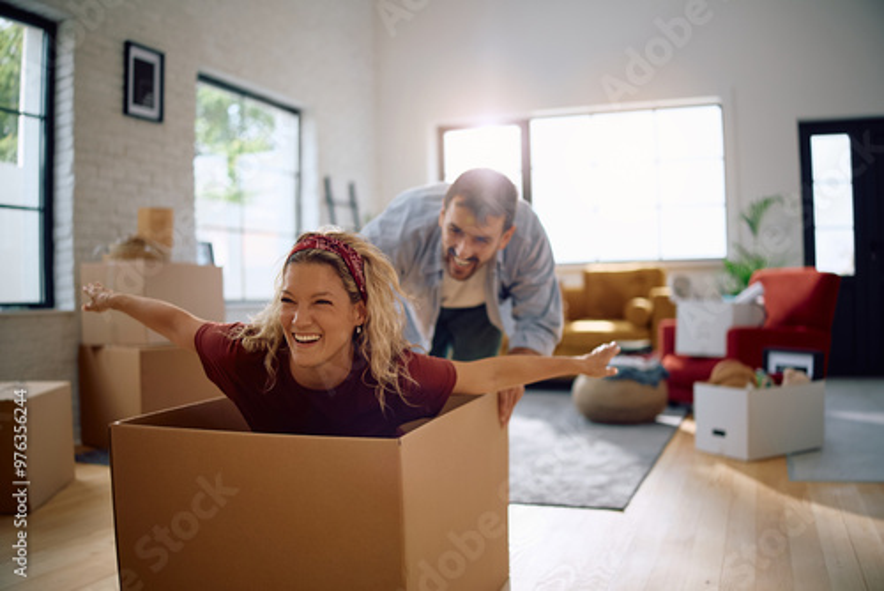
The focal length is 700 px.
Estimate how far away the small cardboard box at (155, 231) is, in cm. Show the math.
Edges: (164, 207), (164, 250)
Physical span ≈ 21.6 cm
Span in the image = 250 - 207 = 43 px
Depth = focal length * physical span / span in the image = 700 * 21.6 / 43 = 351.6 cm
